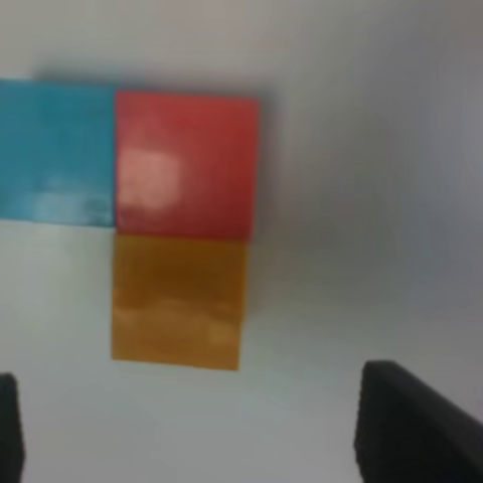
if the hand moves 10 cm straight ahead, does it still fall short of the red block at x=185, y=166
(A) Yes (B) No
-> (B) No
